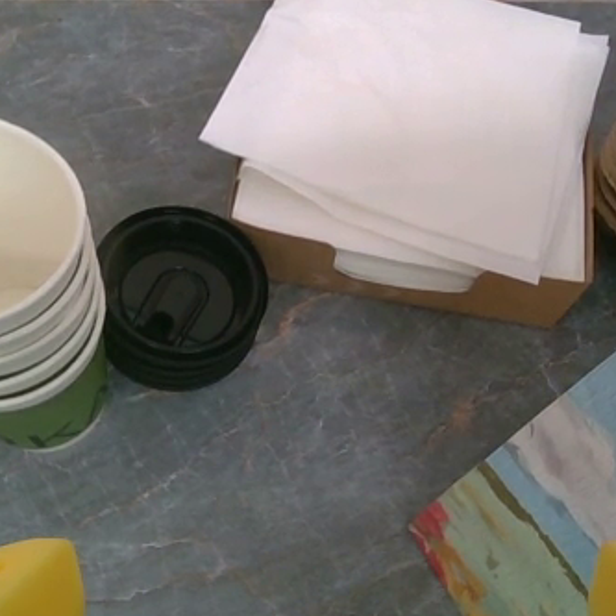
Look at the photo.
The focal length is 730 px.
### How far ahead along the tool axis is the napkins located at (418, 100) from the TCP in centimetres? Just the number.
38.6

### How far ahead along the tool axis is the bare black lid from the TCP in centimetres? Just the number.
27.5

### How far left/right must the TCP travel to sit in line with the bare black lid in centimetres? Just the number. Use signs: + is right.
-8.0

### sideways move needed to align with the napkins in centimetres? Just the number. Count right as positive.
5.0

